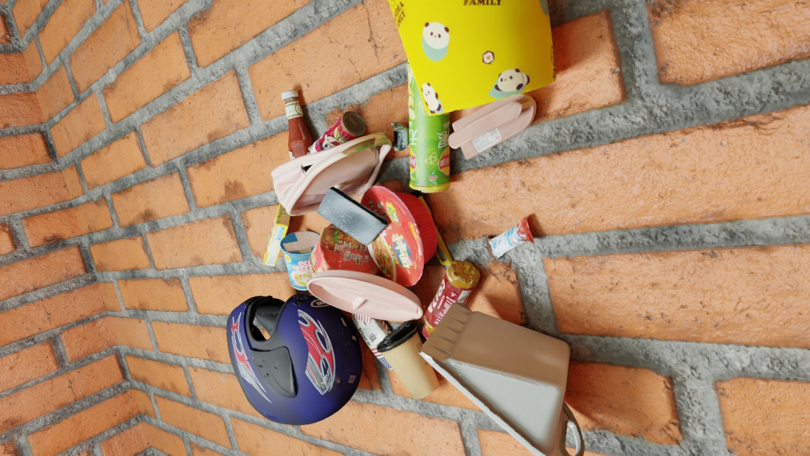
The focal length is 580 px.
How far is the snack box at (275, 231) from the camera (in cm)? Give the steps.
Edge pixels: (285, 209), (269, 266)
Real size across the line of sight ≈ 13.8 cm
Apparent size = √((285 − 269)² + (266 − 209)²) = 59 px
Distance from the camera = focal length × real size / apparent size = 580 × 13.8 / 59 = 135.7 cm
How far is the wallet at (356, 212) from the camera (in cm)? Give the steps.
Edge pixels: (323, 199), (378, 235)
Real size across the line of sight ≈ 12.0 cm
Apparent size = √((378 − 323)² + (235 − 199)²) = 66 px
Distance from the camera = focal length × real size / apparent size = 580 × 12.0 / 66 = 105.5 cm
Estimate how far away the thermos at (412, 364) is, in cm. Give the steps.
Edge pixels: (392, 331), (434, 390)
Real size across the line of sight ≈ 14.5 cm
Apparent size = √((434 − 392)² + (390 − 331)²) = 72 px
Distance from the camera = focal length × real size / apparent size = 580 × 14.5 / 72 = 116.8 cm
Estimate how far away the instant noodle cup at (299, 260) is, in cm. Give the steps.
Edge pixels: (308, 230), (295, 289)
Real size across the line of sight ≈ 13.6 cm
Apparent size = √((308 − 295)² + (289 − 230)²) = 60 px
Distance from the camera = focal length × real size / apparent size = 580 × 13.6 / 60 = 131.5 cm
